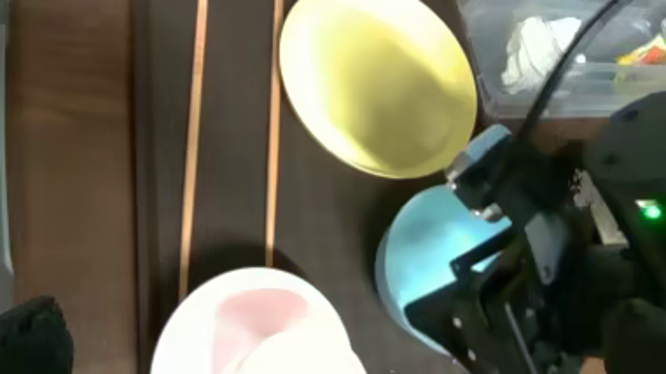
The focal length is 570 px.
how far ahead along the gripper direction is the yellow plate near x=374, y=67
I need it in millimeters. Around 396 millimeters forward.
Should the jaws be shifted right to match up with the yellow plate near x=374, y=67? Yes
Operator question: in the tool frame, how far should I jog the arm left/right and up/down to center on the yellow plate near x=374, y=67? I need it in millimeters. Move the gripper 35 millimeters right and 96 millimeters down.
